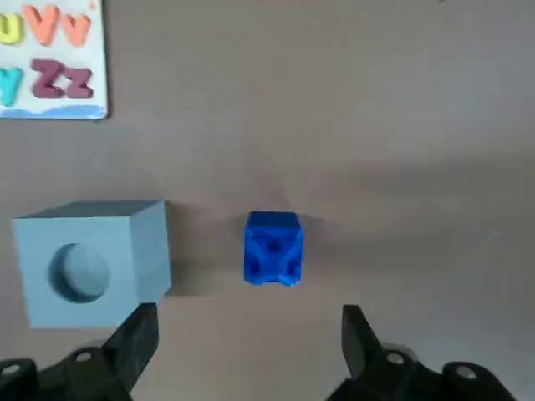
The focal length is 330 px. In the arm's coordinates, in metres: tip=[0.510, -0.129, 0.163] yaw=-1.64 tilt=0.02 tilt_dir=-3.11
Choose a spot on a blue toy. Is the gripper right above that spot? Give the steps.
Blue toy: pixel (272, 247)
Going straight down, the gripper lands at: (259, 255)
Error right in the picture ≈ 0.011 m
Error up in the picture ≈ 0.005 m
Picture right, in the arm's axes = (cos(yaw), sin(yaw)) = (cos(-1.64), sin(-1.64)) = (-0.069, -0.998)
Picture up, in the arm's axes = (-sin(yaw), cos(yaw)) = (0.998, -0.069)
Move = error right · picture right + error up · picture up = 0.011 · (-0.069, -0.998) + 0.005 · (0.998, -0.069) = (0.004, -0.011) m
Target = tip + move = (0.510, -0.129) + (0.004, -0.011) = (0.514, -0.140) m
Distance to move = √(0.004² + (-0.011)²) = 0.012 m
Lined up (within 0.02 m)? 0.012 < 0.02, so yes
